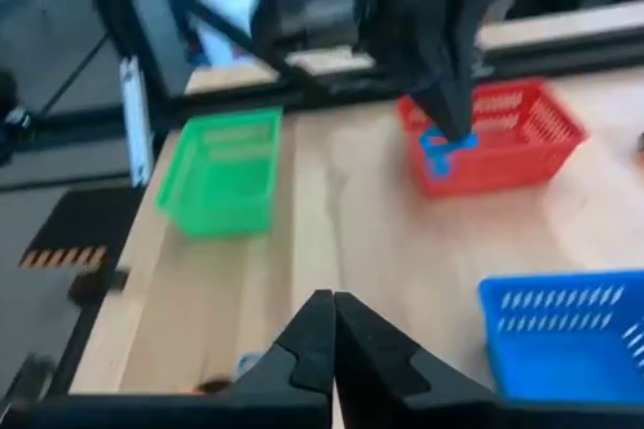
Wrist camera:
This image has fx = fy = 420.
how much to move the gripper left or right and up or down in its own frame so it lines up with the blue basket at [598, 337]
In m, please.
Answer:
right 0.205, then down 0.117
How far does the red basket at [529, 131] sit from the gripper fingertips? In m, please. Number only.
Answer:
0.436
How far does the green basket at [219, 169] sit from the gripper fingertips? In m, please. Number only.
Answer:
0.425
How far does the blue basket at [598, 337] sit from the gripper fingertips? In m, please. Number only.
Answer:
0.283
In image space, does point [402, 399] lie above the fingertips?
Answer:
no
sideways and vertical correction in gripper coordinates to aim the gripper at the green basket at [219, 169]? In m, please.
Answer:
left 0.105, then down 0.048
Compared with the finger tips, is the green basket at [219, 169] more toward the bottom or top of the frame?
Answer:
top
